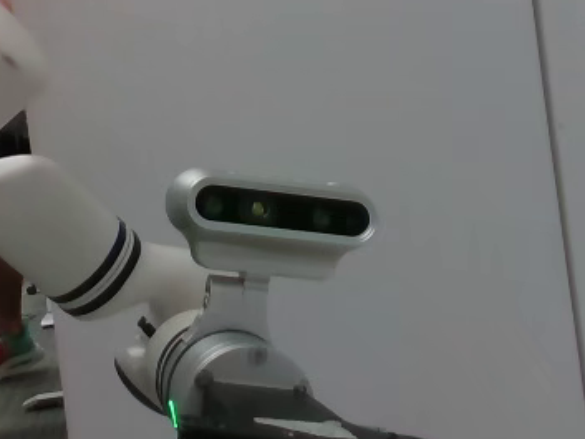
Along the camera's viewing axis, the point at [488, 383] is 87 cm out.
Along the camera's viewing axis, the point at [292, 171] is 84 cm out.
Along the camera's viewing axis, the point at [367, 169] is 84 cm out.
Along the camera's viewing axis, the point at [35, 4] is 81 cm out.
